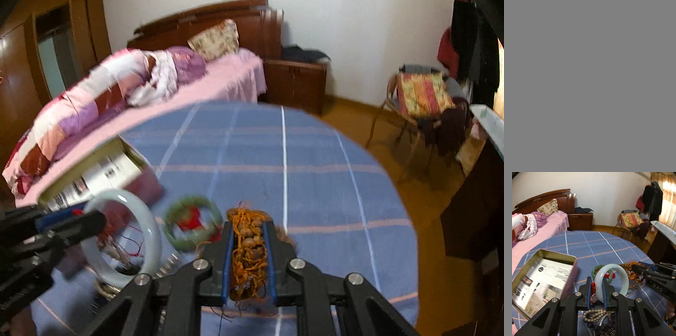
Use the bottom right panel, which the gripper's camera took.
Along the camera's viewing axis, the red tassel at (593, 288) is 106 mm out.
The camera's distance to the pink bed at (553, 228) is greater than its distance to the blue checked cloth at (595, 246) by 509 mm.
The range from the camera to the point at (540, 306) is 120 mm.
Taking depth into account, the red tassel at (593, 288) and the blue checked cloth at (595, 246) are 232 mm apart.
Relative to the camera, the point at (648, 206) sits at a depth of 1156 mm.
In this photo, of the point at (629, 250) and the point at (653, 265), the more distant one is the point at (629, 250).
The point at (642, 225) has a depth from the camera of 1052 mm.
